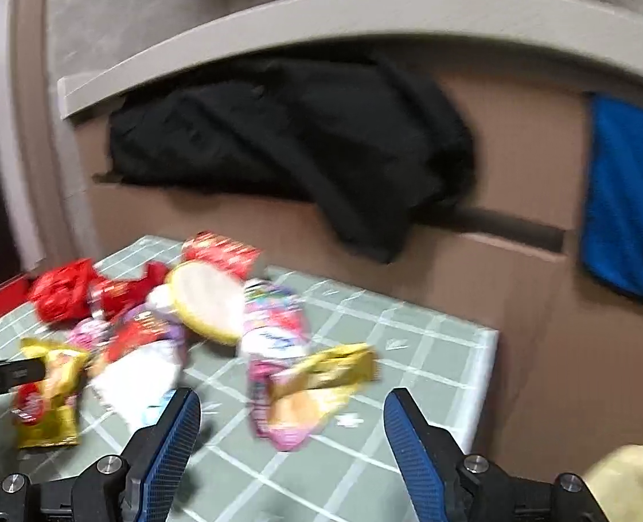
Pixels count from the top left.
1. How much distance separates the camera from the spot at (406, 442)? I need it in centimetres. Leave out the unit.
9.0
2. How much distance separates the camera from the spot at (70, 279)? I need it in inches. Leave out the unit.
13.8
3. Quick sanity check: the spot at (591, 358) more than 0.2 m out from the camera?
yep
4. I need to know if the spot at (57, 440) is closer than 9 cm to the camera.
nope
